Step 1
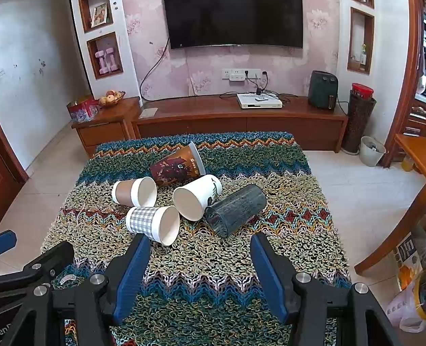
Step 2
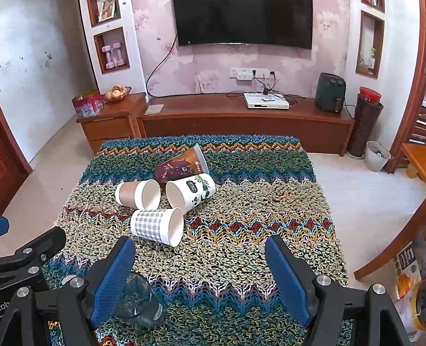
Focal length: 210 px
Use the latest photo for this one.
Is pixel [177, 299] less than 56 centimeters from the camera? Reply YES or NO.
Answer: YES.
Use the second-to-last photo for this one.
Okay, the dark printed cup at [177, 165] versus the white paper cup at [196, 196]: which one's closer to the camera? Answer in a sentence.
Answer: From the camera's viewpoint, the closer of the dark printed cup at [177, 165] and the white paper cup at [196, 196] is the white paper cup.
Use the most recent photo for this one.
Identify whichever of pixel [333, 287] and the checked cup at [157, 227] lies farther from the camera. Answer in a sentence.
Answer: Out of pixel [333, 287] and the checked cup at [157, 227], the one further from the camera is the checked cup at [157, 227].
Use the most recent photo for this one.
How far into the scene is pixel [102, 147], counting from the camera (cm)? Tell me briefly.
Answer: The distance between the lens and pixel [102, 147] is 66.3 centimeters.
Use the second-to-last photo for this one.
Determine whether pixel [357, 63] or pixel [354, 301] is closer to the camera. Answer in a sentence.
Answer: In the comparison between pixel [357, 63] and pixel [354, 301], the closer to the camera is pixel [354, 301].
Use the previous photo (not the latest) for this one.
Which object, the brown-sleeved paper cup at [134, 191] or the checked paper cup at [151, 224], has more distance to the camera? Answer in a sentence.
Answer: Of the brown-sleeved paper cup at [134, 191] and the checked paper cup at [151, 224], the camera is farther from the brown-sleeved paper cup.
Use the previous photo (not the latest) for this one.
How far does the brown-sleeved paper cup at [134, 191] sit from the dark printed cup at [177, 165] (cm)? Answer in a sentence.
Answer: The segment joining the dark printed cup at [177, 165] and the brown-sleeved paper cup at [134, 191] has a length of 11.1 centimeters.
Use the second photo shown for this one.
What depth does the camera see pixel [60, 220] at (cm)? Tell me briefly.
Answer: The depth at pixel [60, 220] is 42.8 centimeters.
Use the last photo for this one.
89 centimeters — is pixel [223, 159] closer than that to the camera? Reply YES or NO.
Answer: YES.
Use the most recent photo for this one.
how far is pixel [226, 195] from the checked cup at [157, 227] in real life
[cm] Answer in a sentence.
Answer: The distance from the checked cup at [157, 227] to pixel [226, 195] is 18.6 centimeters.
